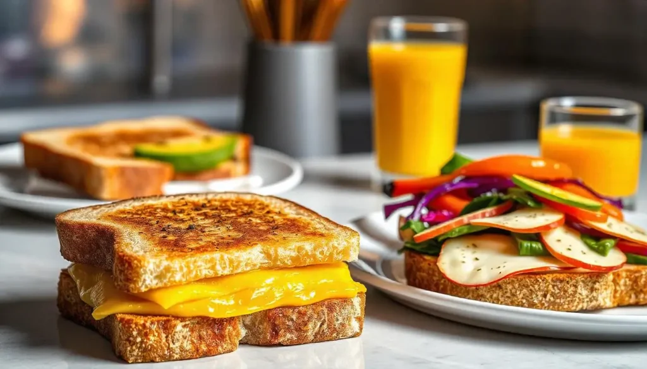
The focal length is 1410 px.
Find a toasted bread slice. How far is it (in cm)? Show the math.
Pixel: (212, 330)
Edge pixels: (64, 316), (362, 327)
Size in pixels = sqrt((362 - 64)^2 + (327 - 316)^2) = 298 px
True size ≈ 13.0 cm
Distance = focal length * true size / size in pixels = 1410 * 13.0 / 298 = 61.5 cm
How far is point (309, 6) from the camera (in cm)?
104.7
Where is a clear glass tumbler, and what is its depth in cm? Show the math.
Pixel: (416, 91)
Edge pixels: (409, 176), (421, 17)
Size in pixels = sqrt((421 - 409)^2 + (176 - 17)^2) = 159 px
True size ≈ 11.3 cm
Distance = focal length * true size / size in pixels = 1410 * 11.3 / 159 = 100.2 cm
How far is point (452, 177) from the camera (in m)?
0.754
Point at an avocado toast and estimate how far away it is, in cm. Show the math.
Pixel: (135, 155)
Edge pixels: (24, 159), (249, 153)
Size in pixels = sqrt((249 - 24)^2 + (159 - 153)^2) = 225 px
True size ≈ 15.2 cm
Distance = focal length * true size / size in pixels = 1410 * 15.2 / 225 = 95.3 cm
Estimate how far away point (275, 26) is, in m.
1.052
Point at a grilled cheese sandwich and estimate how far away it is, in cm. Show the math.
Pixel: (208, 273)
Edge pixels: (63, 270), (364, 286)
Size in pixels = sqrt((364 - 63)^2 + (286 - 270)^2) = 301 px
True size ≈ 13.2 cm
Distance = focal length * true size / size in pixels = 1410 * 13.2 / 301 = 61.8 cm
